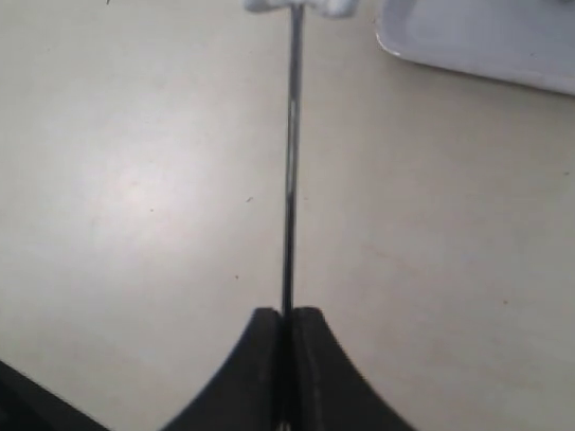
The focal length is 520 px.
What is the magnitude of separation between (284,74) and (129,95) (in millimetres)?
135

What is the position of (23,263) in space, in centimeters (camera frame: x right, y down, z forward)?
(-20.3, 3.7, 40.7)

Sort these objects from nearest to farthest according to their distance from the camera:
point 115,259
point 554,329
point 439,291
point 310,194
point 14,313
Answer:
1. point 554,329
2. point 439,291
3. point 310,194
4. point 115,259
5. point 14,313

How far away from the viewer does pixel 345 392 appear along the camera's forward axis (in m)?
0.082

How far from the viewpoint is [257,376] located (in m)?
0.086

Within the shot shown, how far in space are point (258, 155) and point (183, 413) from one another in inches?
10.84

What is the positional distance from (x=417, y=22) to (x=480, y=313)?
7.00 inches

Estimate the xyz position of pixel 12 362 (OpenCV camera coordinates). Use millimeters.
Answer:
(-198, 106, 382)

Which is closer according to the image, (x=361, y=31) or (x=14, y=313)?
(x=361, y=31)

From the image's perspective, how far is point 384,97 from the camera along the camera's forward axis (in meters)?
0.315

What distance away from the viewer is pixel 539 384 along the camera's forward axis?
0.240 metres

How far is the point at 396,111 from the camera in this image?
1.016 ft

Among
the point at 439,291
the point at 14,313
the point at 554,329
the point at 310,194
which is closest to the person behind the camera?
the point at 554,329

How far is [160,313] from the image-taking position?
1.111ft

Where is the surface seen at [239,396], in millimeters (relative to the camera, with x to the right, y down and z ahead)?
(-7, 28, 80)

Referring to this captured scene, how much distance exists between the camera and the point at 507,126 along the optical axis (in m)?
0.279

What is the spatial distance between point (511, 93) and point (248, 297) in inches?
7.40

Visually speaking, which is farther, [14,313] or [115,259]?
[14,313]

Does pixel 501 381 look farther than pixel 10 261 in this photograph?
No

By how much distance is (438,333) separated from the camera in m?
0.264

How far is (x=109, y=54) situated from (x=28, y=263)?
0.593 ft

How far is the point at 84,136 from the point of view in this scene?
42.1 cm

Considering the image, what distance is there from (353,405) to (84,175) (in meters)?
0.374
